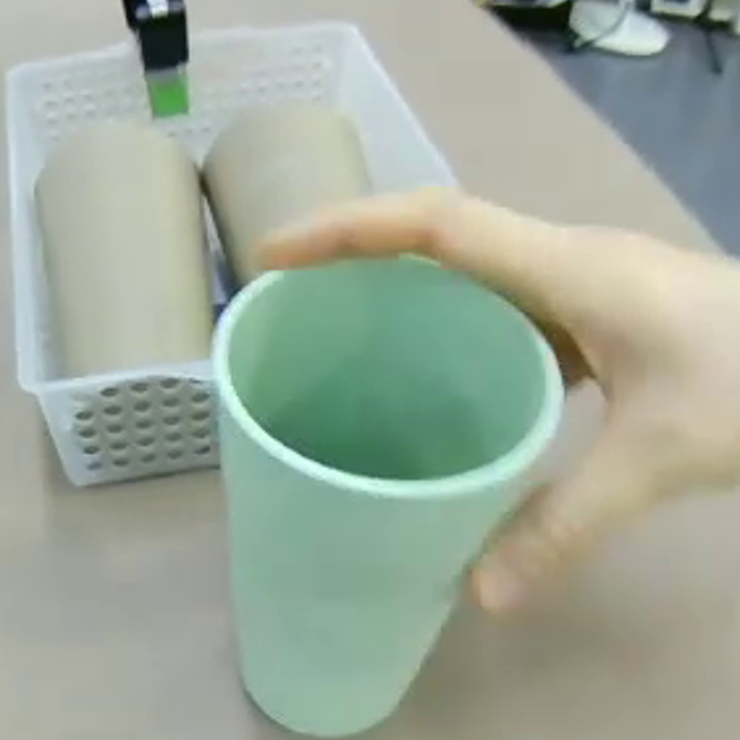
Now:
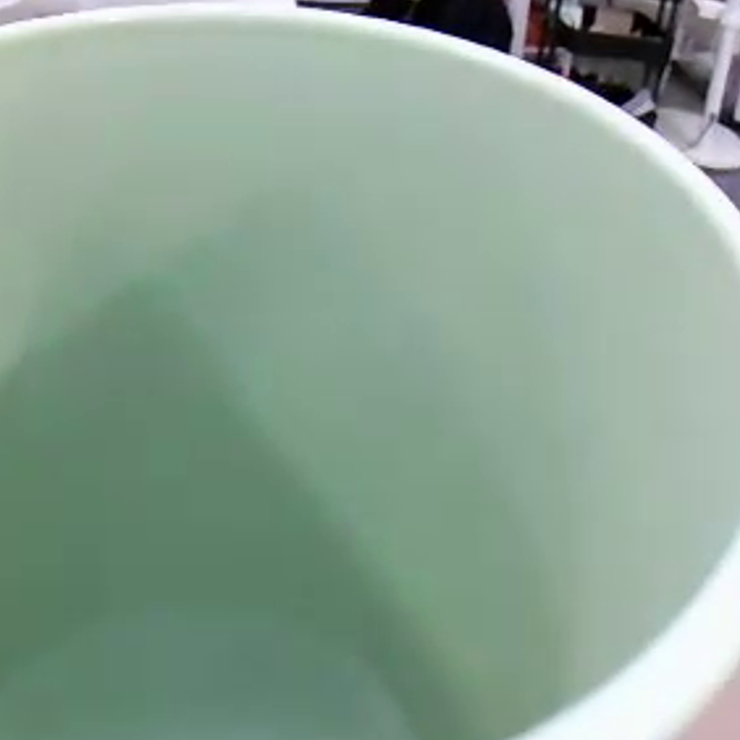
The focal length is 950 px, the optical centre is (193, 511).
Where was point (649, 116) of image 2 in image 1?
[564, 6]
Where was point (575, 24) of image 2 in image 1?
out of view
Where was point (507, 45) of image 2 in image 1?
out of view
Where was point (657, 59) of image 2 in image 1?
out of view
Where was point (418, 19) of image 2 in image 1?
out of view
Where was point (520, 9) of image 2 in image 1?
out of view
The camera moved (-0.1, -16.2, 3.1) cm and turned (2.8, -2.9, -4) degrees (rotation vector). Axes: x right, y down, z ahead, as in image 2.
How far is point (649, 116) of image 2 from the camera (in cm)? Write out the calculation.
Same point in image 1: (564, 6)
Lens distortion: too large to triangulate
Depth by eye ≈ 258.7 cm
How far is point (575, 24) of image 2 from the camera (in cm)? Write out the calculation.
Same point in image 1: out of view, so can't triangulate
Depth by eye ≈ 241.1 cm
